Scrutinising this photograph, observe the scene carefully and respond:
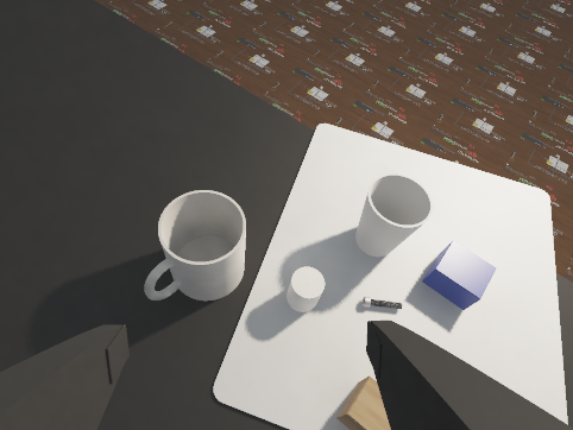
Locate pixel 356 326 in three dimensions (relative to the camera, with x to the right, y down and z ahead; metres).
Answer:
(0.081, 0.130, 0.449)

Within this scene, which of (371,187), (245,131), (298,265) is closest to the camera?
(371,187)

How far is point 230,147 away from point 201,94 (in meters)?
0.127

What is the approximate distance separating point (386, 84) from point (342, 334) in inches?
67.11

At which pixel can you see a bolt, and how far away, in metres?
[381,303], 0.458 metres

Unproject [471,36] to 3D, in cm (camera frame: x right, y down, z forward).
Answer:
(105.7, -102.5, 221.6)

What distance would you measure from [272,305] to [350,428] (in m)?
0.149

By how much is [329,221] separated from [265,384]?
0.736 feet

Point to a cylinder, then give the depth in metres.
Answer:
[304, 289], 0.416 metres

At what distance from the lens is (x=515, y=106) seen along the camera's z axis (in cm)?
191.4

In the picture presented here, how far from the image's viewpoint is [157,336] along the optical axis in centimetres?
41.9

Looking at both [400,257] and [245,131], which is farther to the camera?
[245,131]

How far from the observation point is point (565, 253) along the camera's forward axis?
146.8 cm

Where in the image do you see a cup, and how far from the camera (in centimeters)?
(396, 207), 49.2 centimeters

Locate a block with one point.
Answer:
(459, 276)

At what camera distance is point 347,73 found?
191.2 centimetres

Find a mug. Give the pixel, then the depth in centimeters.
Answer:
(201, 239), 48.5 centimeters

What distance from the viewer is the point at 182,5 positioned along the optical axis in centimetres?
207.5

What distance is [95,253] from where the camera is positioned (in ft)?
1.517

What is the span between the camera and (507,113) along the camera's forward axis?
6.159ft

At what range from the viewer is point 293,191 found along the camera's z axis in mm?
543

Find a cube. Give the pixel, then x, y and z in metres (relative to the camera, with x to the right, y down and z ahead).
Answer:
[366, 415], at (0.075, 0.188, 0.359)

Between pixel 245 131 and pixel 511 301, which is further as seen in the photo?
pixel 245 131
